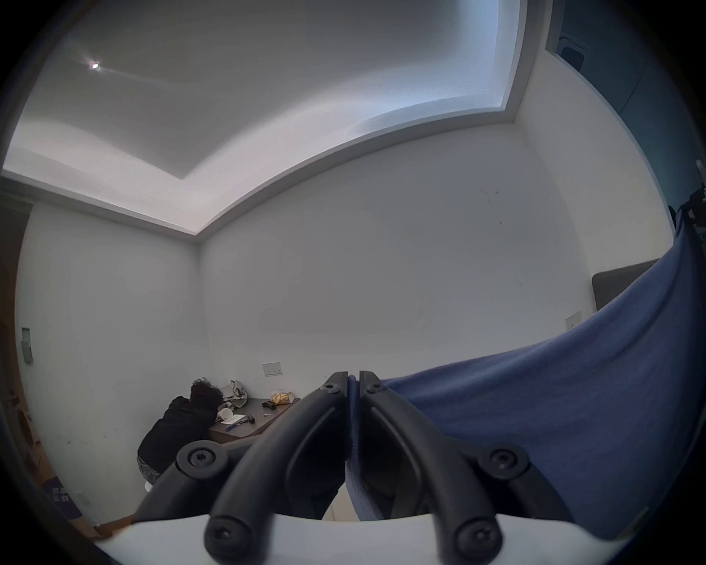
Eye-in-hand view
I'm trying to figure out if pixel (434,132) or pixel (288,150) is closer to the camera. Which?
pixel (434,132)
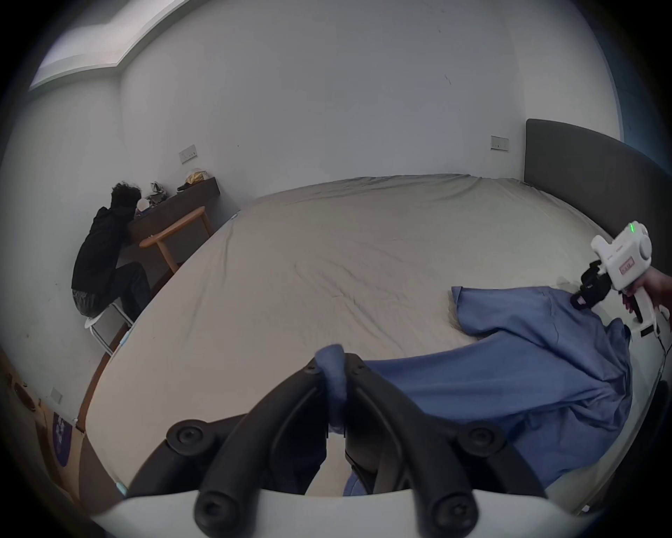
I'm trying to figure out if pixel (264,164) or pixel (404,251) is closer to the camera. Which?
pixel (404,251)
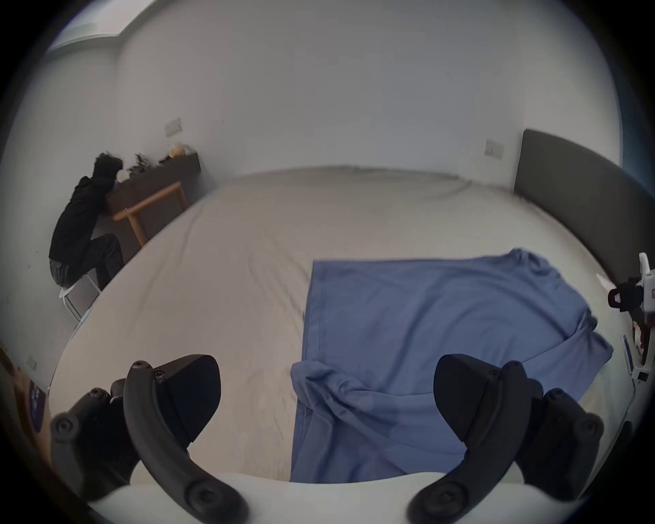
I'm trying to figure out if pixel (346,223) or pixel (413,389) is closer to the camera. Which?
pixel (413,389)
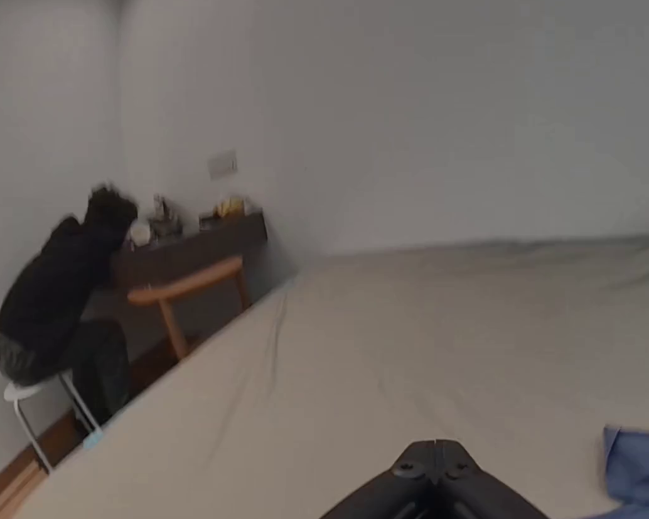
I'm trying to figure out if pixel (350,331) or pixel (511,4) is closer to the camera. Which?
pixel (350,331)
